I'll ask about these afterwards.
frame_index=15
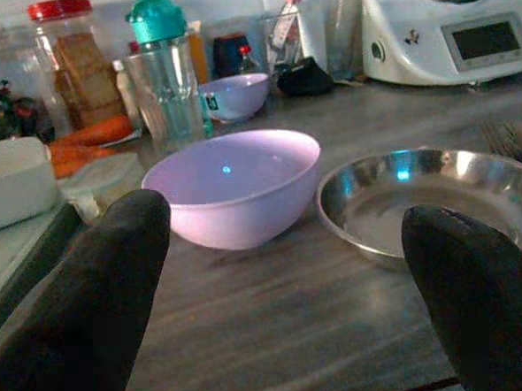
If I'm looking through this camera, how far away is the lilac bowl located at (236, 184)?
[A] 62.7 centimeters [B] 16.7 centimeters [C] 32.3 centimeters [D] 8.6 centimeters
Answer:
C
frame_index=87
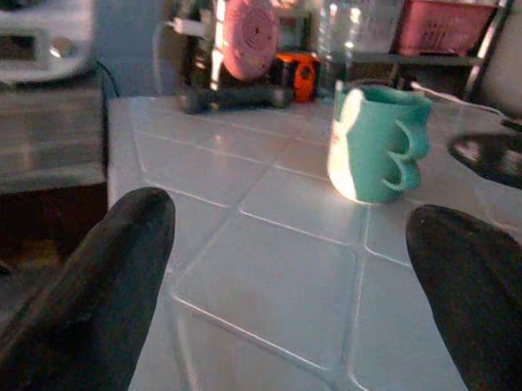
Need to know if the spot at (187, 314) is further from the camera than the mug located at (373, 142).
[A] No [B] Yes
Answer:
A
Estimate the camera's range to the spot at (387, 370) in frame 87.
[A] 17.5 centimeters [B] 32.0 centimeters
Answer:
A
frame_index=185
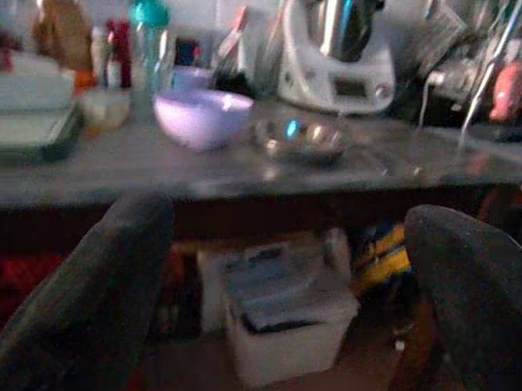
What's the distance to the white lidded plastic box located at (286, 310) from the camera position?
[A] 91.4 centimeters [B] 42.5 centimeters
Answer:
A
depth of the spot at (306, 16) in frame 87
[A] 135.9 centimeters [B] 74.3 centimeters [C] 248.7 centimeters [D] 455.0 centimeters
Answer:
B
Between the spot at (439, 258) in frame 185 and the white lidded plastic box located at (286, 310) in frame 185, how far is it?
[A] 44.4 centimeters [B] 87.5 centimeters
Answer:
B
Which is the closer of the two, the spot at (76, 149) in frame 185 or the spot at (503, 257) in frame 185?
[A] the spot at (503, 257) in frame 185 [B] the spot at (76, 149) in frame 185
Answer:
A
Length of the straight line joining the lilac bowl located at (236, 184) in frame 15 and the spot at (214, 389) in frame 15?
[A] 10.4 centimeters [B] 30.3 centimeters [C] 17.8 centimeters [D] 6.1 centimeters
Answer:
C
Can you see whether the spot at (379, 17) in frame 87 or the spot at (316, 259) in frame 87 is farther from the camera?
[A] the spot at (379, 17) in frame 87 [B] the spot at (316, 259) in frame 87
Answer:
A
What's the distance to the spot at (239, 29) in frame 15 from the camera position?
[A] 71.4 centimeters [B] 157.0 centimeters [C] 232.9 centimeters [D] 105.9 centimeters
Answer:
A
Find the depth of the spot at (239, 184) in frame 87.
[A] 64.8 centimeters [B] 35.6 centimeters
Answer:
B
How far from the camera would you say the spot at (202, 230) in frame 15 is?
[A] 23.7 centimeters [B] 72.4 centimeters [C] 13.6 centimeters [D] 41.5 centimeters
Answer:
A
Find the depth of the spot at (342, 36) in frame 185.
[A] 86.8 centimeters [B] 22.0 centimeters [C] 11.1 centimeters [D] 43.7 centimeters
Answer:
A
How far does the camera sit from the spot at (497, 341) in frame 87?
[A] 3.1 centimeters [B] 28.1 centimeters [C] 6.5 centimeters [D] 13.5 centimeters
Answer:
C
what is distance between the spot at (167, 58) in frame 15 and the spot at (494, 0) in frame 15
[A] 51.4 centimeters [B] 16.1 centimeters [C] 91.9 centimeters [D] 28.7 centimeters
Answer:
A
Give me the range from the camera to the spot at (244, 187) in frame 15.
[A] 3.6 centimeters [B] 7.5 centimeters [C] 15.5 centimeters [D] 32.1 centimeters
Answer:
D
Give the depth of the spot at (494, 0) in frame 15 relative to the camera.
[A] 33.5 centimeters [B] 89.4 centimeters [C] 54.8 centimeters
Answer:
C
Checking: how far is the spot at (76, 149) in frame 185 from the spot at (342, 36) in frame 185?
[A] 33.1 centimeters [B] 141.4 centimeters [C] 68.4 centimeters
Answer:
C
